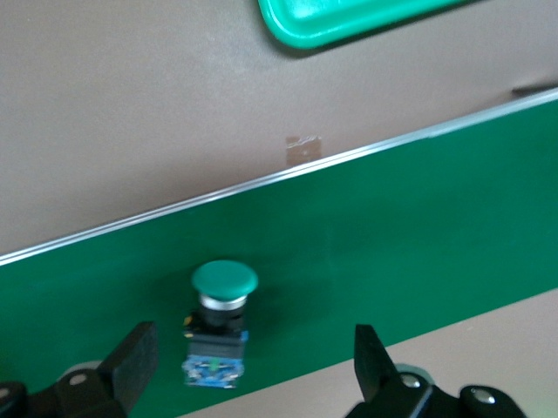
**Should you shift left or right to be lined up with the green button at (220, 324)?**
Left.

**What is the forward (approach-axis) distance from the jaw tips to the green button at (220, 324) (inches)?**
Around 1.8 in.

